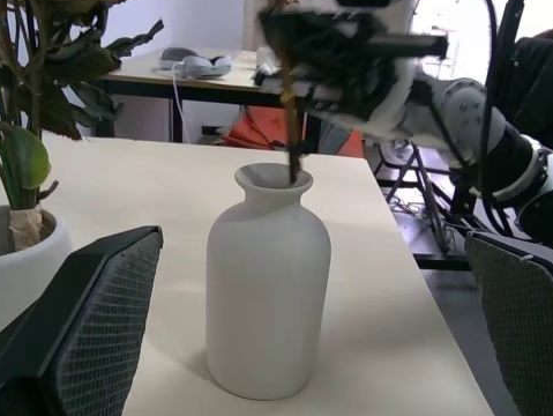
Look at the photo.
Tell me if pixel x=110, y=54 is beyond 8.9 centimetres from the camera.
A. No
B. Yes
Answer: B. Yes
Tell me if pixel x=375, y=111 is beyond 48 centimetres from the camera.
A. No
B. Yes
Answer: A. No
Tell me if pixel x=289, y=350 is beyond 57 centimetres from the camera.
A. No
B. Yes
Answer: A. No
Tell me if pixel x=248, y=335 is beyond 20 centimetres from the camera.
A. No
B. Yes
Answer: B. Yes
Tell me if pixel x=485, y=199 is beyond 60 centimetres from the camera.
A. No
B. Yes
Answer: A. No
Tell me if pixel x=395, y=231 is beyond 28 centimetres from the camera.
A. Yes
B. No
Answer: A. Yes
